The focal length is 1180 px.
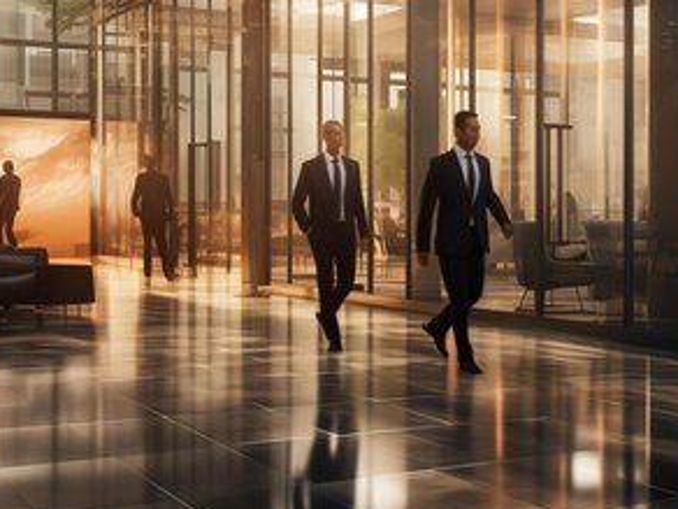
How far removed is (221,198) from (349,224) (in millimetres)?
11273

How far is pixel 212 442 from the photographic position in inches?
236

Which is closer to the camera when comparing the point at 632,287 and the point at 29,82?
the point at 632,287

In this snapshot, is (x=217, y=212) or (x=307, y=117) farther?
(x=217, y=212)

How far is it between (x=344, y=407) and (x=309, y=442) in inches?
41.9

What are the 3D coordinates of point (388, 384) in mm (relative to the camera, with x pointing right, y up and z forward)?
(335, -861, 7907)

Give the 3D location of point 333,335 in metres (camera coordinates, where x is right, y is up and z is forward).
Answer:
(-0.04, -0.67, 9.88)

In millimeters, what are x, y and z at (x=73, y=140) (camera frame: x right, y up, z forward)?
(-6281, 2729, 28996)

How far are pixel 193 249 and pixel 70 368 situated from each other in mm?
11919

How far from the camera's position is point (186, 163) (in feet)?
73.1

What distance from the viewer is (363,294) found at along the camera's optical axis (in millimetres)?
15149

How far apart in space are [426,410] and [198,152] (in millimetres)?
15351

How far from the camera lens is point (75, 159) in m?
29.1

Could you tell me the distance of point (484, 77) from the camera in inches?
493

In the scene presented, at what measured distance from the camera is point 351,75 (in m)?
15.6

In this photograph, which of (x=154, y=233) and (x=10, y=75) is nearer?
(x=154, y=233)

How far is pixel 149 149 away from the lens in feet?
78.7

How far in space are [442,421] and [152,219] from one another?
12613 millimetres

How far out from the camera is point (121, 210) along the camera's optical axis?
2640cm

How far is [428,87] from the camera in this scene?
13854 millimetres

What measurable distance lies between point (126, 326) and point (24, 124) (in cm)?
1720

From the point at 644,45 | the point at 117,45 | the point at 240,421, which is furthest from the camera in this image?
the point at 117,45

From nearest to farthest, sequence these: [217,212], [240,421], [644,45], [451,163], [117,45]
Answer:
[240,421] < [451,163] < [644,45] < [217,212] < [117,45]
